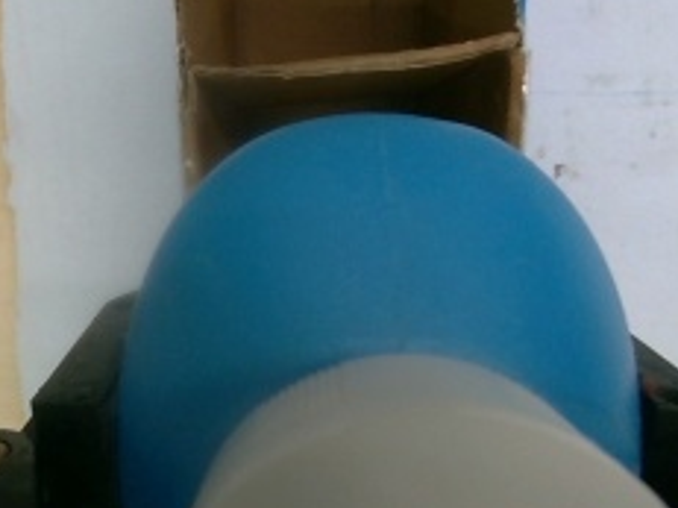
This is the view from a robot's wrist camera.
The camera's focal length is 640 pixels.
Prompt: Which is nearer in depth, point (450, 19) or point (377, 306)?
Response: It's point (377, 306).

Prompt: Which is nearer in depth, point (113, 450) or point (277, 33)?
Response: It's point (113, 450).

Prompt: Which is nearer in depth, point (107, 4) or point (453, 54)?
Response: It's point (453, 54).

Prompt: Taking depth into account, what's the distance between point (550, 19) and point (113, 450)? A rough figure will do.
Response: Estimated: 33 centimetres.

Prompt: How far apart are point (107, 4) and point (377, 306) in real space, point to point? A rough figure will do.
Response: Best guess: 33 centimetres.

